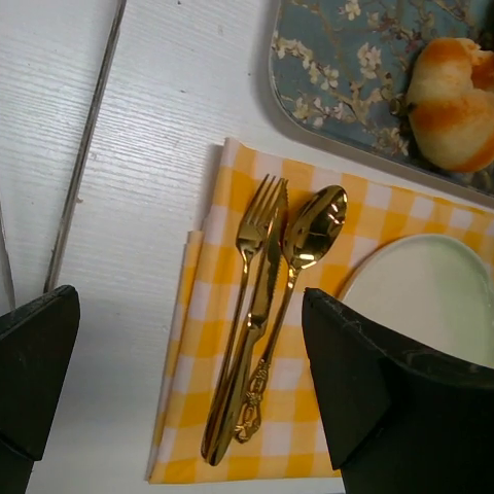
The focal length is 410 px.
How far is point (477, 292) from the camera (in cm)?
38.1
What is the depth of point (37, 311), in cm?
11.7
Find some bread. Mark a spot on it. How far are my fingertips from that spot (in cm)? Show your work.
Where the fingertips would meet: pixel (188, 296), depth ≈ 14.9 cm
Bread: pixel (463, 98), depth ≈ 30.3 cm
Ahead = object depth − fingertip depth = 30.3 − 14.9 = 15.4 cm
Right of the fingertips ≈ 20.3 cm
Down from the fingertips ≈ -13.3 cm
Total distance = √(ahead² + right² + down²) = √(15.4² + 20.3² + (-13.3)²) = 28.7 cm
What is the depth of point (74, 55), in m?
0.242
